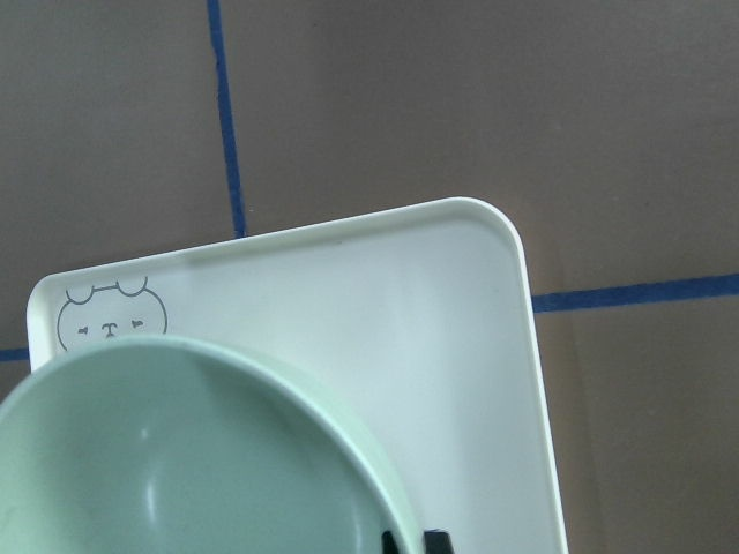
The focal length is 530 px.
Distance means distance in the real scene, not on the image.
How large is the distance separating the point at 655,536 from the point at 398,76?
278 mm

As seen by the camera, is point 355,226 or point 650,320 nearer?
point 650,320

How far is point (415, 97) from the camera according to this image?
12.12 inches

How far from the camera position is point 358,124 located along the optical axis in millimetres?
322

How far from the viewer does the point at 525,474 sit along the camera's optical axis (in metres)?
0.281

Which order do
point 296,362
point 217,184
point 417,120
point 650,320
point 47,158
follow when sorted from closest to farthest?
point 650,320 < point 417,120 < point 296,362 < point 217,184 < point 47,158

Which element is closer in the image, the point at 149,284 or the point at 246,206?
the point at 246,206

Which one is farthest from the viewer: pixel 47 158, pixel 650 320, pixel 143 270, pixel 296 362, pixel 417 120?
pixel 47 158

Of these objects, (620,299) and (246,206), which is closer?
(620,299)

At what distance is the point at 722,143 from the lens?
24.9cm

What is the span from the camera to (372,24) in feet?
1.044

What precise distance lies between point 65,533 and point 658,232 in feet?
0.925

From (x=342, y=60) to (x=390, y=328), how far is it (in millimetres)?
166

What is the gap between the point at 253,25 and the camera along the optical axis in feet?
1.154

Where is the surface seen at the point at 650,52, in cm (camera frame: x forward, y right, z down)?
(26.1, 13.7, -10.9)

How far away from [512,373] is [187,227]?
238 millimetres

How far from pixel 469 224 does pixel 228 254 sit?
0.535 ft

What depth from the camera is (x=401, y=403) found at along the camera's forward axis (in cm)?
30.9

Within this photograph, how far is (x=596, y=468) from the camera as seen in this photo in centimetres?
27.0

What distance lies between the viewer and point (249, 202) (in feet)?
1.158

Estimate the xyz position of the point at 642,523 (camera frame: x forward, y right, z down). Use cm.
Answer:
(26.2, 13.4, 12.2)

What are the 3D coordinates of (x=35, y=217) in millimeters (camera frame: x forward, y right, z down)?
(437, -276, -47)

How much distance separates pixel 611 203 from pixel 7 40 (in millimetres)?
496
